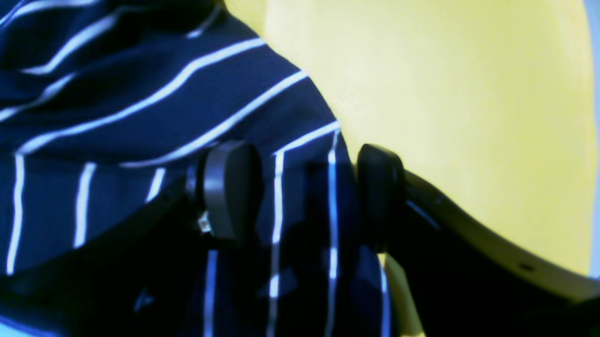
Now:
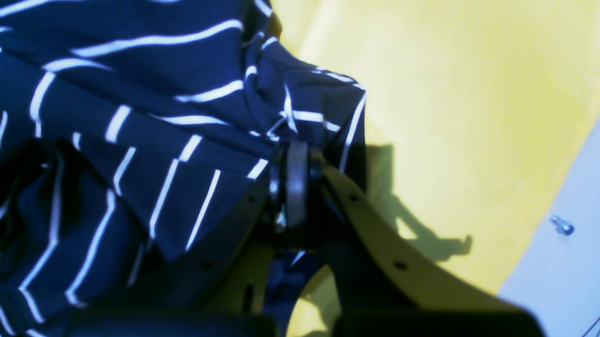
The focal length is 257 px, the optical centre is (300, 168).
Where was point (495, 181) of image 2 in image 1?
hidden
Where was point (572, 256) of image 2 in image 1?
out of view
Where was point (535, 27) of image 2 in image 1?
[478, 104]
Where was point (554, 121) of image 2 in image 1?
[545, 184]
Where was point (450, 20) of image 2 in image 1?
[395, 131]
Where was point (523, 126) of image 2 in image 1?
[519, 202]
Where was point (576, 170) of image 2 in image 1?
[591, 220]
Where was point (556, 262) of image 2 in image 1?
out of view
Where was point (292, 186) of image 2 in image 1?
moved
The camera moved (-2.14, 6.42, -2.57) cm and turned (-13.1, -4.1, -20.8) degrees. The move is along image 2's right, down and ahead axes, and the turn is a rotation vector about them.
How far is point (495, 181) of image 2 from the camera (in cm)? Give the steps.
Match in image 1: hidden, so can't triangulate
Depth by eye ≈ 18.4 cm
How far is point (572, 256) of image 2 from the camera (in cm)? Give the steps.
Match in image 1: out of view, so can't triangulate
Depth by eye ≈ 20.2 cm
